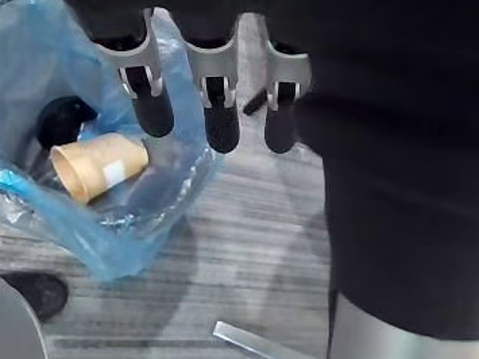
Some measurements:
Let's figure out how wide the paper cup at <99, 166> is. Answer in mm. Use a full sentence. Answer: The paper cup at <99, 166> is approximately 65 mm in width.
